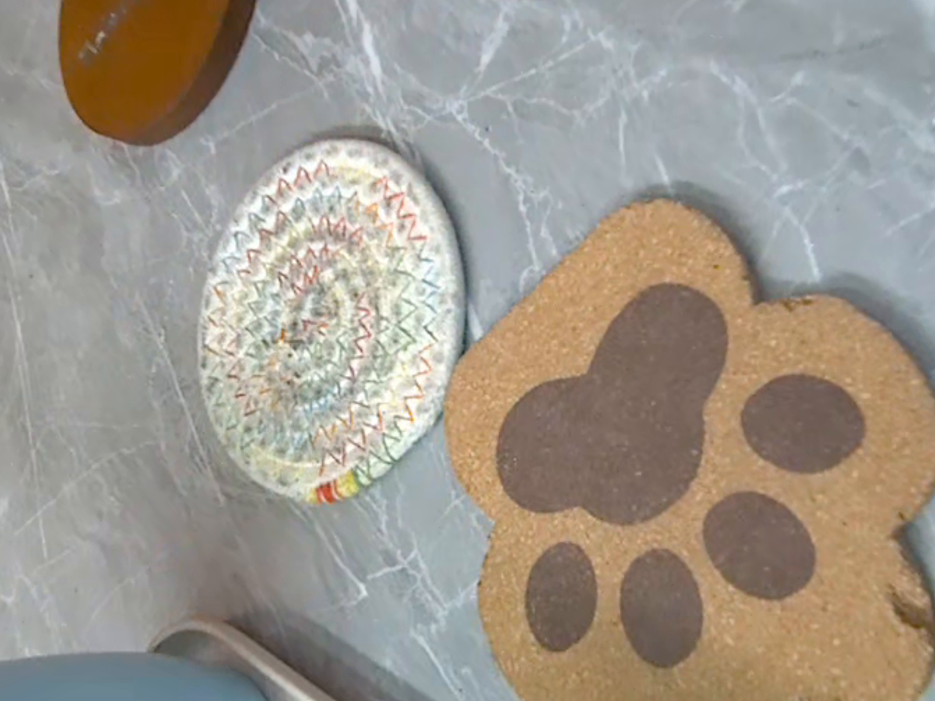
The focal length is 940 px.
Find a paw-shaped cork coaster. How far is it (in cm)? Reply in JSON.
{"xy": [691, 442], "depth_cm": 21.5}
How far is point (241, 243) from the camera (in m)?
0.314
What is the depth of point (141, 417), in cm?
35.0
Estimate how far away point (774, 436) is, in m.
0.204
